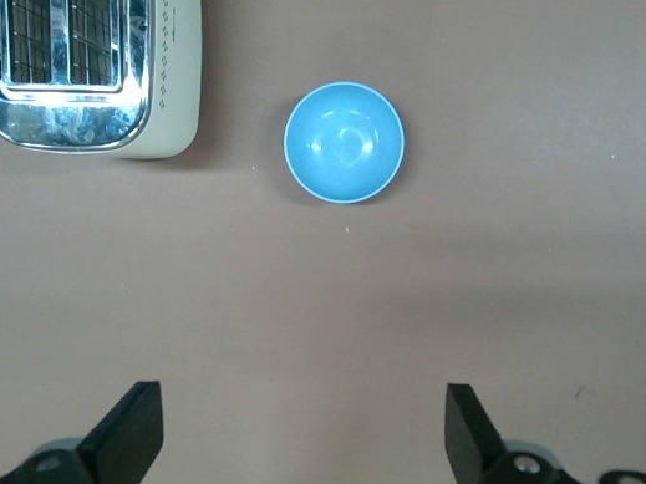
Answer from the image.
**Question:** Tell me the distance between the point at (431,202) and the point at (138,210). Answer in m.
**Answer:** 0.359 meters.

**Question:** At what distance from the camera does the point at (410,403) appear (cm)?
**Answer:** 60.9 centimeters.

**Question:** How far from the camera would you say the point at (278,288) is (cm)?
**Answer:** 59.9 centimeters.

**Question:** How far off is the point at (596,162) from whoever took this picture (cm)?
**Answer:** 57.7 centimeters.

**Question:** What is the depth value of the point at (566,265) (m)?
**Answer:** 0.588 meters.

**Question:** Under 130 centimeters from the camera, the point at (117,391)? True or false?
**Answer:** True.

